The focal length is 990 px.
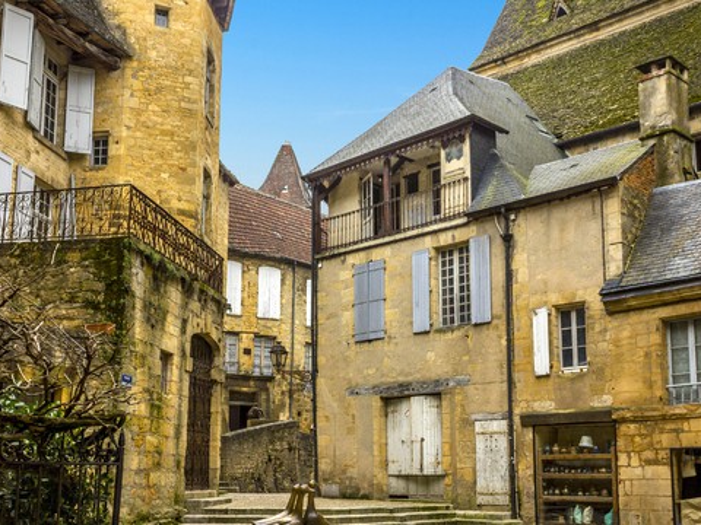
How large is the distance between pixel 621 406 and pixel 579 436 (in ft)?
4.92

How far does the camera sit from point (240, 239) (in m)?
31.6

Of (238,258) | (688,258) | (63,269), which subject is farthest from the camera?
(238,258)

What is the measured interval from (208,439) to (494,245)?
6.23 m

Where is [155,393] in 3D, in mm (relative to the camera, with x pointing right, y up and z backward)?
(-2629, -1763, -13330)

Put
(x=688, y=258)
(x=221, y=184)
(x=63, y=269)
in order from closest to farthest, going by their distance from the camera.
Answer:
(x=63, y=269) → (x=688, y=258) → (x=221, y=184)

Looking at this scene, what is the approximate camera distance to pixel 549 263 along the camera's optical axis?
17060 mm

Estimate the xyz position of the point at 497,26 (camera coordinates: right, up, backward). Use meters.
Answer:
(4.49, 7.22, -30.11)

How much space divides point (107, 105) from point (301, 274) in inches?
580

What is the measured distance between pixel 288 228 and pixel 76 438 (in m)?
27.7

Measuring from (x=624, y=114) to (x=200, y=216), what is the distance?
9.43 metres

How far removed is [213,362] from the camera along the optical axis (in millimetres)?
16630

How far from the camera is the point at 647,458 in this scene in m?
14.9

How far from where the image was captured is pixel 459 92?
68.2ft

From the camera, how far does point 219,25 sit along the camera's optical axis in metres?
22.0

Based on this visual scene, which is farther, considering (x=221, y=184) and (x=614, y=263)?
(x=221, y=184)

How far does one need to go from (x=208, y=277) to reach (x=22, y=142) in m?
4.04

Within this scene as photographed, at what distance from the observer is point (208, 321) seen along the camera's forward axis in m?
16.1

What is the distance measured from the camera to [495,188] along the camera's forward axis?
1854 centimetres

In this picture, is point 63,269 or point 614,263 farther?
point 614,263

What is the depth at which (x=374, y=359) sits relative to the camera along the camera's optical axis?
19.9 metres

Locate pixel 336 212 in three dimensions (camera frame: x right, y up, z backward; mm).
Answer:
(-311, 1129, -22085)

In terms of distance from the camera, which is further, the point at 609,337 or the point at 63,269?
the point at 609,337
